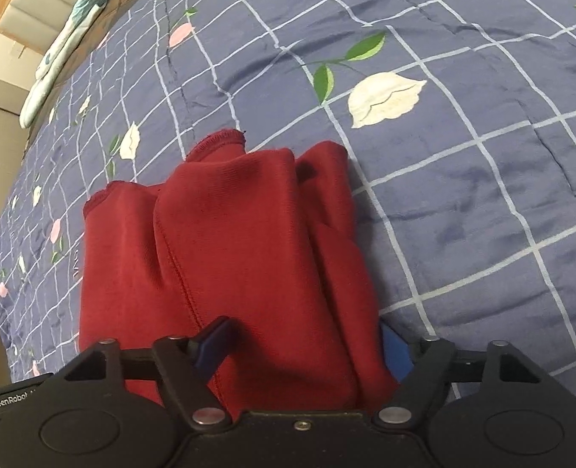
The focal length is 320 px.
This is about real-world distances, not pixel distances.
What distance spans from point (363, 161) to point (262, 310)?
9.9 cm

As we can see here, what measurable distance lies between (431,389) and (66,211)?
1.711 ft

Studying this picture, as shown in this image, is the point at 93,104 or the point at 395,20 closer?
the point at 395,20

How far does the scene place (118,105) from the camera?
35.4 centimetres

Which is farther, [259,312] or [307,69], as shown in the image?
[307,69]

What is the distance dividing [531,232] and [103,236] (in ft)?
0.963

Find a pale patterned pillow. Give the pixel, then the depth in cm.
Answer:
(66, 45), 81.3 cm

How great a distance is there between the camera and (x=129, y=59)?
0.376m

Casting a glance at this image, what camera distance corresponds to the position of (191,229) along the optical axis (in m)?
0.158

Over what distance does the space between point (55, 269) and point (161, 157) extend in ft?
1.016

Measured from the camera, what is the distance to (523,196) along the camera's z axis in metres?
0.128

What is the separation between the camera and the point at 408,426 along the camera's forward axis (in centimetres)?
5.0

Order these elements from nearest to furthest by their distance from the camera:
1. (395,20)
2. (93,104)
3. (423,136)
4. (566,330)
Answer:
(566,330) < (423,136) < (395,20) < (93,104)

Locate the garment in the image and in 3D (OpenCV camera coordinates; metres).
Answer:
(236,253), at (-0.025, 0.009, 0.149)

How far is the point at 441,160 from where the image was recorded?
0.152 metres

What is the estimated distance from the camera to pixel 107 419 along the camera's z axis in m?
0.048

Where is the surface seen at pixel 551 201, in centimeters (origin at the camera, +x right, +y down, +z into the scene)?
(13.3, -1.9, 11.9)

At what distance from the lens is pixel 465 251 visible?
0.139m

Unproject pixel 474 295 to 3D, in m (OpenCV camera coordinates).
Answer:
(0.091, 0.029, 0.133)
